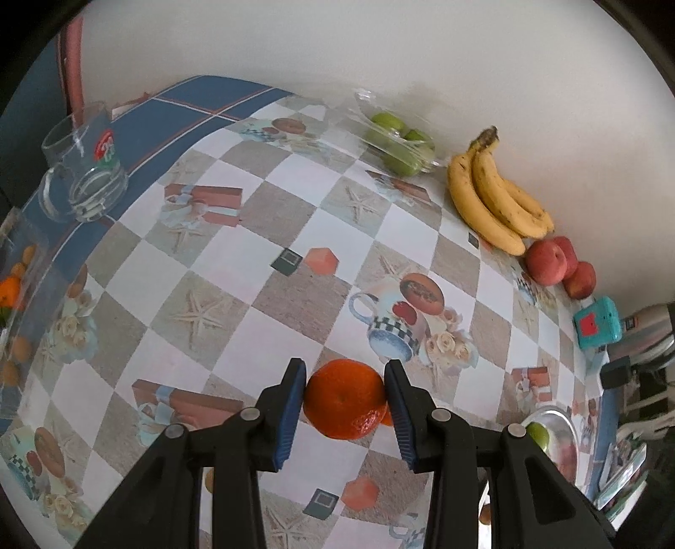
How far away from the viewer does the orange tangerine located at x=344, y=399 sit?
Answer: About 10.6 cm.
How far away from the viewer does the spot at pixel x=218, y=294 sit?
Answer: About 19.5 cm.
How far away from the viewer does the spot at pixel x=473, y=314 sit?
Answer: About 26.2 cm.
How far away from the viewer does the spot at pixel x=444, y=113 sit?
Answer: About 32.4 cm.
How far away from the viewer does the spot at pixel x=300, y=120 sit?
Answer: About 32.7 cm.
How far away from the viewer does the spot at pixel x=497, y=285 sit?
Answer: About 29.1 cm.
